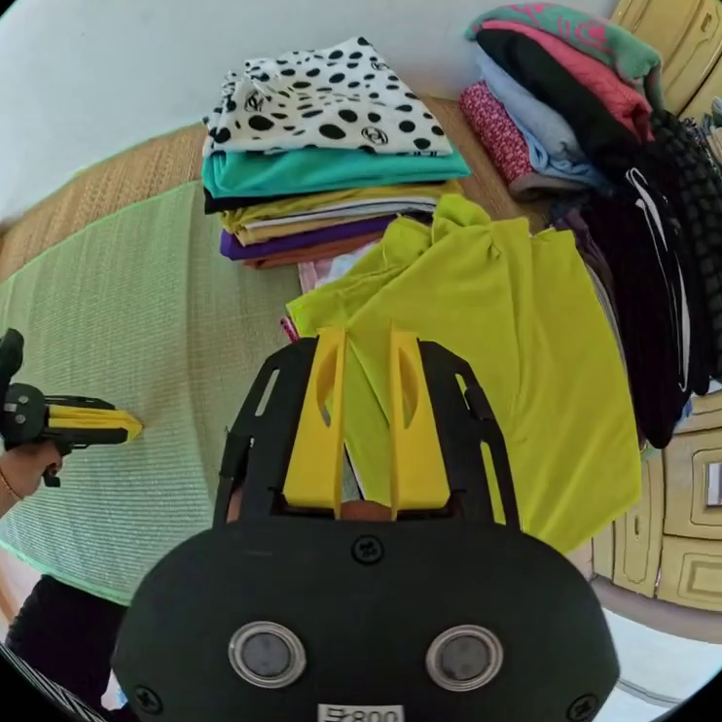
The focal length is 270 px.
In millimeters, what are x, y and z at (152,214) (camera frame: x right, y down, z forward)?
(-432, -287, 408)

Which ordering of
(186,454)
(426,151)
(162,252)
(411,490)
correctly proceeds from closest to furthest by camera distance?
1. (411,490)
2. (426,151)
3. (186,454)
4. (162,252)

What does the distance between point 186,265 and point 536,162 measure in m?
0.707

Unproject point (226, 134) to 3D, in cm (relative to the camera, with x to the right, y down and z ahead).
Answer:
(-14.7, -23.5, 20.5)

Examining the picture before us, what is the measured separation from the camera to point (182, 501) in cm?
31.9

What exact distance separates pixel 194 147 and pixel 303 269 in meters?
0.483

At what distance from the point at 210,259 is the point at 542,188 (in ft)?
2.214

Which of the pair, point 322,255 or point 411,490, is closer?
point 411,490

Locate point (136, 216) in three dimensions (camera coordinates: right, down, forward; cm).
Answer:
(-47.8, -29.0, 40.5)

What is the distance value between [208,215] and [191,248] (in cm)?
7.5

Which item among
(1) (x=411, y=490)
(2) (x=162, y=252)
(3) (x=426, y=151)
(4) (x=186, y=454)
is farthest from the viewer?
(2) (x=162, y=252)

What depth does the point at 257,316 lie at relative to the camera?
15.20 inches

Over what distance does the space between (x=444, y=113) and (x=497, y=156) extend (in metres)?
0.249

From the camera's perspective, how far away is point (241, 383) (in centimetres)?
36.4

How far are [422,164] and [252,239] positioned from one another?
250 mm

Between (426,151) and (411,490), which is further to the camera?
(426,151)

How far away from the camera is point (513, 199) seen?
1.553 ft

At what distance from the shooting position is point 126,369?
13.85 inches

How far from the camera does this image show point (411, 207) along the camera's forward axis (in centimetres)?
34.4

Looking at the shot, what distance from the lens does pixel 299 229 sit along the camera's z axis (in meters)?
0.341

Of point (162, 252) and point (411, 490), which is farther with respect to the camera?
point (162, 252)

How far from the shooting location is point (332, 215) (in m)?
0.336

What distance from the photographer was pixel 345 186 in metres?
0.288
